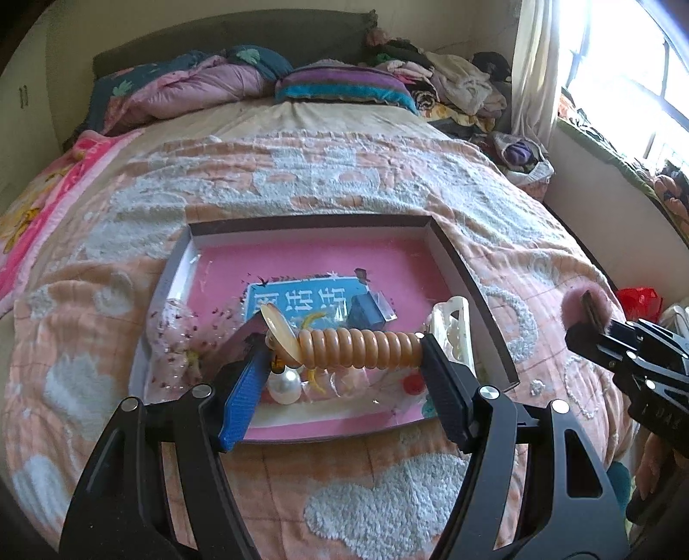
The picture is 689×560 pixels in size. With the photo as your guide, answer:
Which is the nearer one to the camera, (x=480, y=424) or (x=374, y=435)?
(x=480, y=424)

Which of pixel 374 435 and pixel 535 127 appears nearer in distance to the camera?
pixel 374 435

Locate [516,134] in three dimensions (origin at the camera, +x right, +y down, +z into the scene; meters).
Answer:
(1.123, -0.911, 1.283)

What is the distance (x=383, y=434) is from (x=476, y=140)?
5.609ft

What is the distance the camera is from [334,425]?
175 millimetres

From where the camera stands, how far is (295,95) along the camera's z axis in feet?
2.902

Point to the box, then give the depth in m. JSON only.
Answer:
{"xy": [474, 293], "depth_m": 0.241}

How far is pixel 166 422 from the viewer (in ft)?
0.196

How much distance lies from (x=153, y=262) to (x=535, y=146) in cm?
183.7

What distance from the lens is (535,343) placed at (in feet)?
0.766

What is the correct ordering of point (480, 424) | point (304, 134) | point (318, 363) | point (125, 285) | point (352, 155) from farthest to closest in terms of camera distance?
point (304, 134) > point (352, 155) > point (125, 285) > point (318, 363) > point (480, 424)

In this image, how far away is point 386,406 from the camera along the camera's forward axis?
18.8 centimetres

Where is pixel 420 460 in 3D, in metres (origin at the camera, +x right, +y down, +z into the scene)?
(0.060, 0.146, 0.165)

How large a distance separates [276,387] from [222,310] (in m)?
0.080

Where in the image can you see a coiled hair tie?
[360,349]

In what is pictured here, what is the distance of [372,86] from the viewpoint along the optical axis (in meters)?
0.921

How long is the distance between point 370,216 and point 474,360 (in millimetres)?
197

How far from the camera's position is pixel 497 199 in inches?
18.15

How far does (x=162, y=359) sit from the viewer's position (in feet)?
0.554
